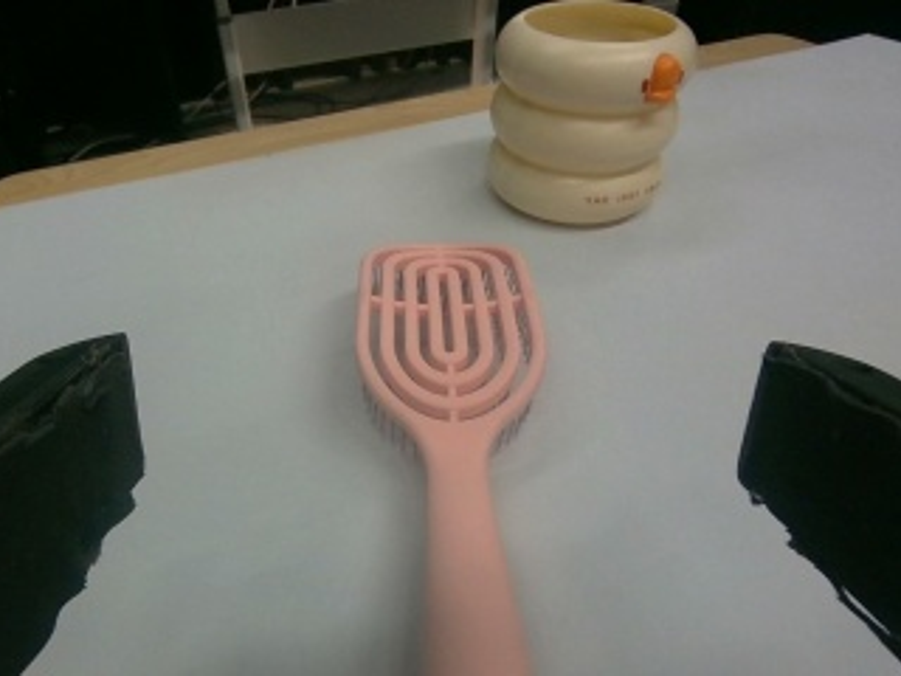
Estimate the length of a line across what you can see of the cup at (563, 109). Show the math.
Physical size ~ 9.8 cm
Edge pixels: (491, 103), (676, 120)
Apparent size = sqrt((676 - 491)**2 + (120 - 103)**2) = 186 px
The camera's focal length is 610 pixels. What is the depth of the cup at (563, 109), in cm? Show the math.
Depth = focal length * physical size / apparent size = 610 * 9.8 / 186 = 32.1 cm
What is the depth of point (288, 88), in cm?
199.1
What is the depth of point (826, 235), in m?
0.339
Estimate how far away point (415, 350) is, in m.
0.234
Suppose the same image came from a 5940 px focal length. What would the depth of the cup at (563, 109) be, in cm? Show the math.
Depth = focal length * physical size / apparent size = 5940 * 9.8 / 186 = 313.0 cm
